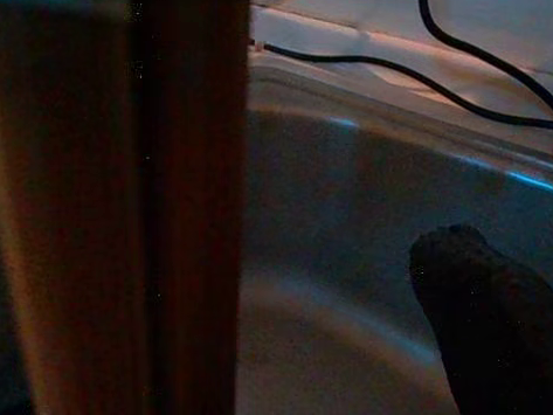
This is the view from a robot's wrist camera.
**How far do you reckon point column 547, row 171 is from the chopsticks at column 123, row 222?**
31.2 centimetres

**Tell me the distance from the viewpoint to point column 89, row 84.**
4.3 centimetres

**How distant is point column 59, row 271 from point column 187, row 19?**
2.8 centimetres

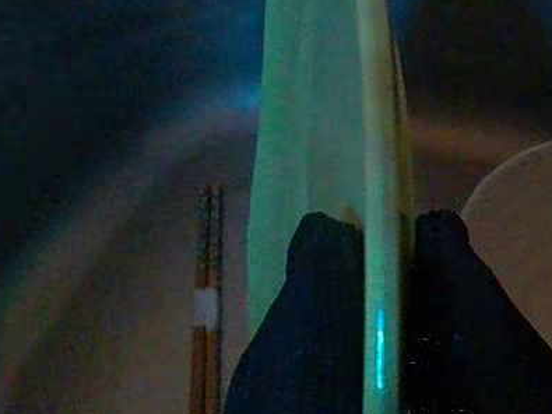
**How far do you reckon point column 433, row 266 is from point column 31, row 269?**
32.0 centimetres

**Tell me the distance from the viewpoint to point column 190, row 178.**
40.4 centimetres

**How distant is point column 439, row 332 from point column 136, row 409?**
26.8 centimetres

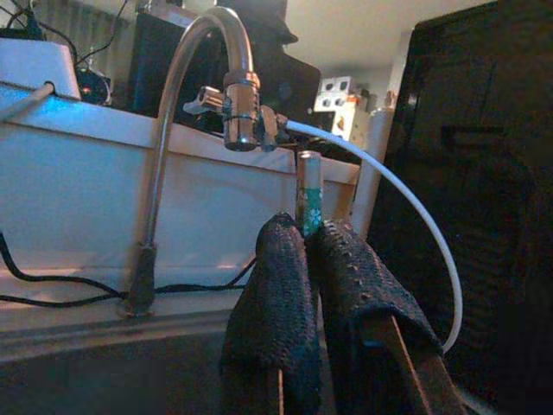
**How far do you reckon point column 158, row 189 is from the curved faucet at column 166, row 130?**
6.9 centimetres

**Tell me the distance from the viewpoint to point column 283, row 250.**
7.7 centimetres

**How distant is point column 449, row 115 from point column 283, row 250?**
44.6 centimetres

